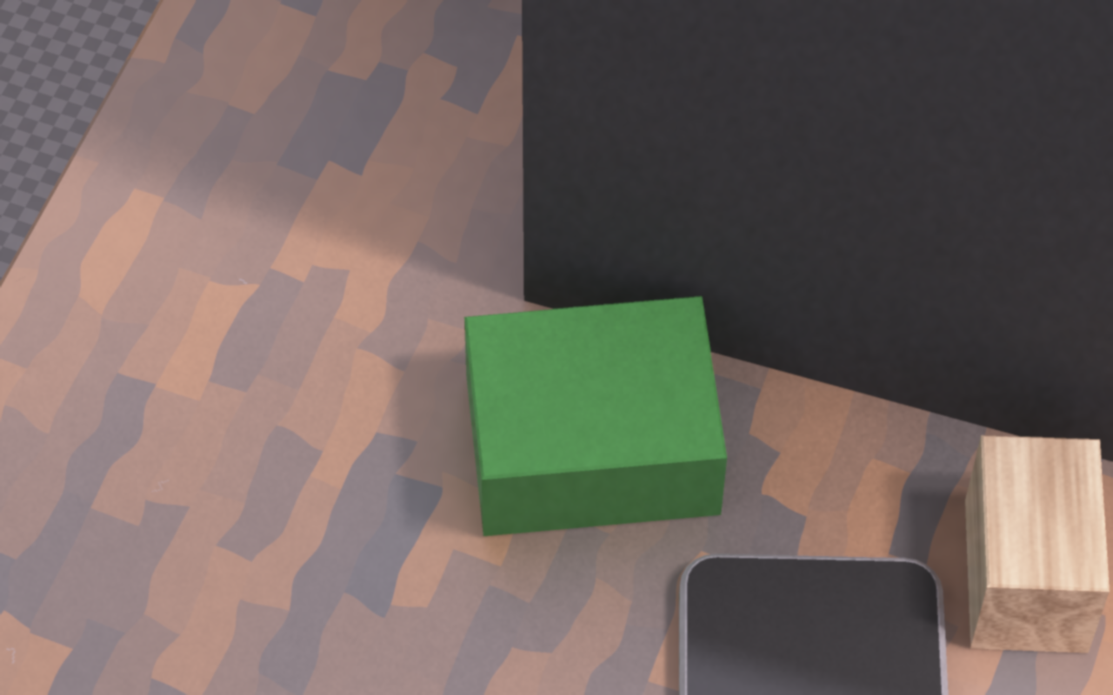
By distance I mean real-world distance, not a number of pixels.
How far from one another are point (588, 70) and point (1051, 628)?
0.673ft

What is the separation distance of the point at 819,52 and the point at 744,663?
18.1 cm

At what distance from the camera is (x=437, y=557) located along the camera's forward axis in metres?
0.89

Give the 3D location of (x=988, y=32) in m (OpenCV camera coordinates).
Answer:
(0.108, -0.079, 0.760)

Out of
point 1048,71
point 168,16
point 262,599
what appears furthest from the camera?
point 168,16

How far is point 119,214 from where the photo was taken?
95.0 centimetres

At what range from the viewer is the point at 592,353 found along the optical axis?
2.894 feet

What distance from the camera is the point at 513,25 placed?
99.1 centimetres

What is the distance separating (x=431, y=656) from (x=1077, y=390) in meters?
0.20

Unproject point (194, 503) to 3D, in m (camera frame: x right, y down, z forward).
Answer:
(-0.107, 0.046, 0.895)

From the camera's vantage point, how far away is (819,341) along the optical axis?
0.90m

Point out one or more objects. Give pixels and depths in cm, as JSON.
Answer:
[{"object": "block", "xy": [1036, 544], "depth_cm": 84.4}]

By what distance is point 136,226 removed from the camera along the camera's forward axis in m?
0.95

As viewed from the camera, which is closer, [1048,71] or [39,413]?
[1048,71]

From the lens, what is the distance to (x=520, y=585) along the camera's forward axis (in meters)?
0.88

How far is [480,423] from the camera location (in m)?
0.87

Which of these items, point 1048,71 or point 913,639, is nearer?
point 1048,71

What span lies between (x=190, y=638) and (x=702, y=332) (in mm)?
172
